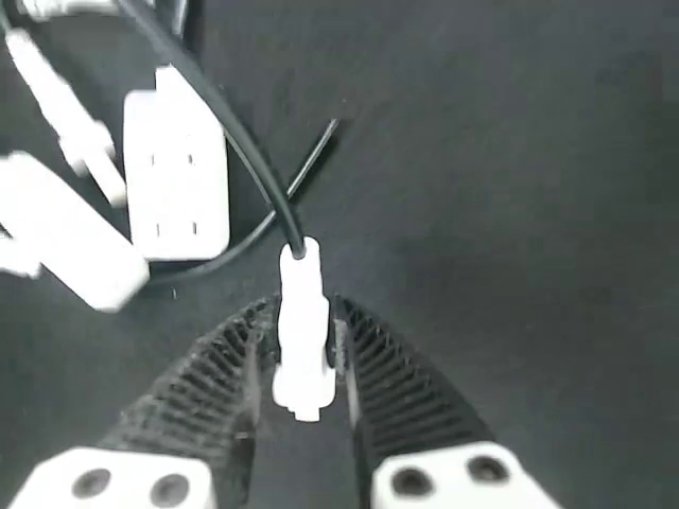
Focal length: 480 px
Say the depth of the point at [176, 396]. (in metres) 0.094 m
Say the depth of the point at [110, 346]. (in metres) 0.186 m
Say the depth of the point at [185, 466]. (in metres) 0.077 m
Say the depth of the point at [533, 212]. (in metres) 0.193 m
Say the depth of the point at [466, 253]. (in metres) 0.194 m
Say the depth of the point at [467, 237]. (in metres) 0.192 m
Find the depth of the point at [442, 409]. (in metres) 0.091 m
From the point at [110, 346], how far is the point at [533, 212]? (in metres) 0.173 m
